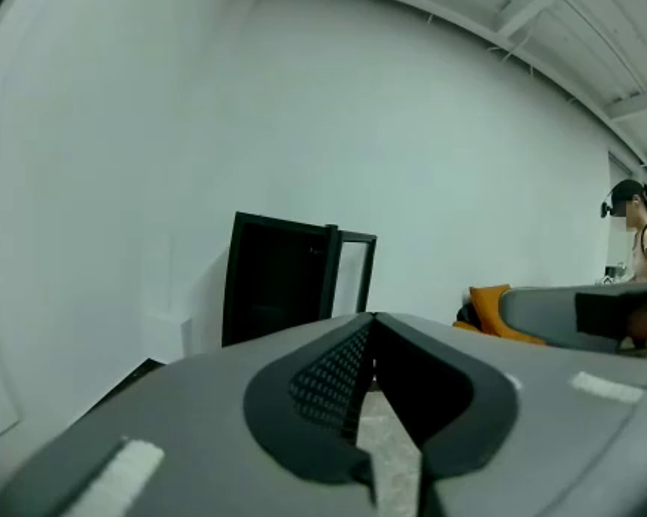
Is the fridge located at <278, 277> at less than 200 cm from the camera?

yep

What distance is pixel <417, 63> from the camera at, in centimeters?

104.5 cm

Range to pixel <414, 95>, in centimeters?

109.4 cm

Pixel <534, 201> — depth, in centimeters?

119.8 cm

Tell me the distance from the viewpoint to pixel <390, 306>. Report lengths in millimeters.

1318 mm

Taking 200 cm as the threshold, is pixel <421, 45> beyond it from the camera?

nope

